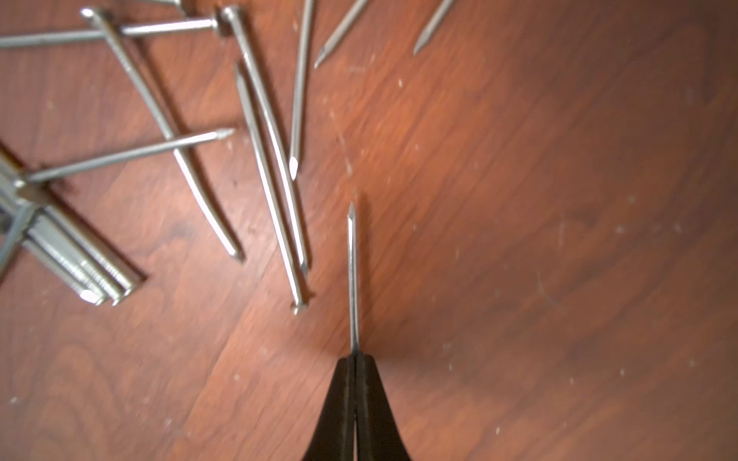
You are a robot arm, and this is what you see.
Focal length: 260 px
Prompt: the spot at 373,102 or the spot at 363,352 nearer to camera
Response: the spot at 373,102

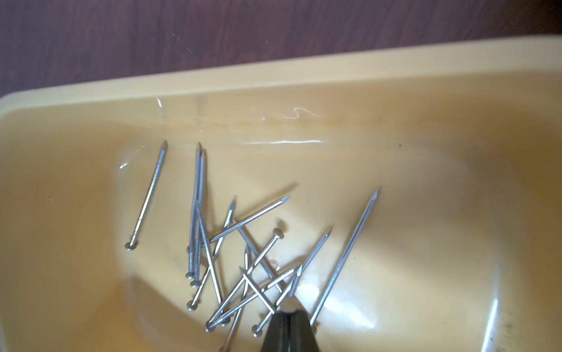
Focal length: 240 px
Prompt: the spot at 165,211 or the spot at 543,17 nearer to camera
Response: the spot at 543,17

